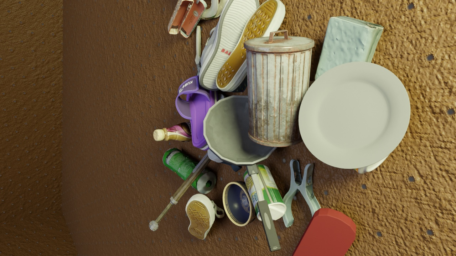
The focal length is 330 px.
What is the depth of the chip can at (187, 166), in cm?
104.4
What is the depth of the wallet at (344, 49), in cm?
58.5
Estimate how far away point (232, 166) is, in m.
0.816
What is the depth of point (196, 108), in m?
0.824
